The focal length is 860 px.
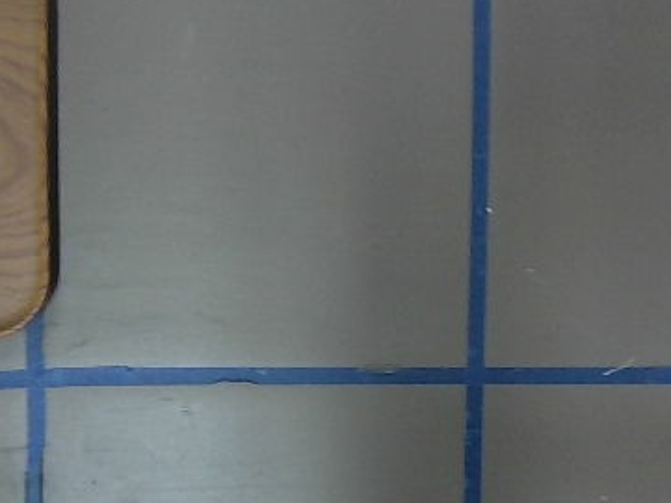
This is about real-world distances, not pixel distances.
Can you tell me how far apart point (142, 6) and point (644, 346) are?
0.335 meters

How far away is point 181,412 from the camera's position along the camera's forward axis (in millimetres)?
471

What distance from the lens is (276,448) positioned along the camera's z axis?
474 mm

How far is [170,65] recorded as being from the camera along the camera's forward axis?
1.545 feet

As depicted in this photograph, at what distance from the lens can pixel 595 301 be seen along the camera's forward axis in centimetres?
48.3

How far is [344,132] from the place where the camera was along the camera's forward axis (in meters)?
0.476

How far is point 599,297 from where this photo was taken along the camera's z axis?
483 millimetres

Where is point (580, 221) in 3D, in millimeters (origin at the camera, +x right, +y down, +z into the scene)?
(137, -17, 482)

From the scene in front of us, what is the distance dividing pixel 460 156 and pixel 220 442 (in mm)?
207

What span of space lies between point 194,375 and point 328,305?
8.3 centimetres

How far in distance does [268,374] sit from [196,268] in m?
0.071

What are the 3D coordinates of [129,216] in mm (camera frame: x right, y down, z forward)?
(-113, -19, 470)

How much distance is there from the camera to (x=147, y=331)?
1.542 feet

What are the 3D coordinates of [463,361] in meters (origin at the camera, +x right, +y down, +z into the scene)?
(0.072, 0.061, 0.479)

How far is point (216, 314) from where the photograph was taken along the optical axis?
0.472 metres

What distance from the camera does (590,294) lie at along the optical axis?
0.482 metres

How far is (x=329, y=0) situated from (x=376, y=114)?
6.6 centimetres

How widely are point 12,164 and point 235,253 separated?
12.9 cm
